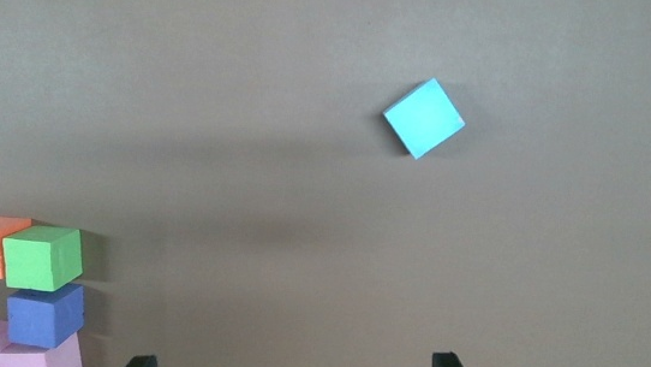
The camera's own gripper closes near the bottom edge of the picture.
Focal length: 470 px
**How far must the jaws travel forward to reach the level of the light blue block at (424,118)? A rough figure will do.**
Approx. 13in.

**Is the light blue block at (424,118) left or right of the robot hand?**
Right.

